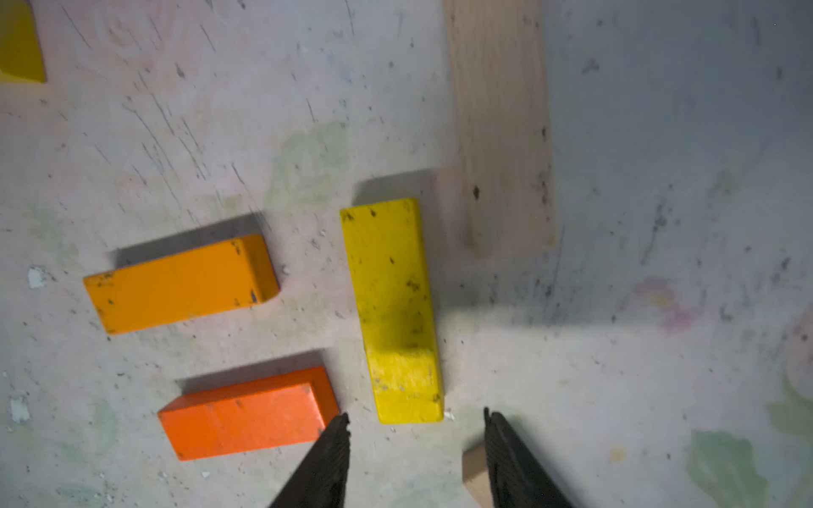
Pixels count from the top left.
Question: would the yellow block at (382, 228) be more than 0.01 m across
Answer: yep

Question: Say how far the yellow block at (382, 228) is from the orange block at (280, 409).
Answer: Straight-line distance, the yellow block at (382, 228) to the orange block at (280, 409): 9.5 cm.

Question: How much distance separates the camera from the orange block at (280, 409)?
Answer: Relative to the camera, the orange block at (280, 409) sits at a depth of 13.4 cm.

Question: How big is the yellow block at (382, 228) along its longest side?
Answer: The object referred to as the yellow block at (382, 228) is roughly 8.8 cm long.

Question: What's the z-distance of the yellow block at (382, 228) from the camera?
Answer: The range from the camera to the yellow block at (382, 228) is 10.9 cm.

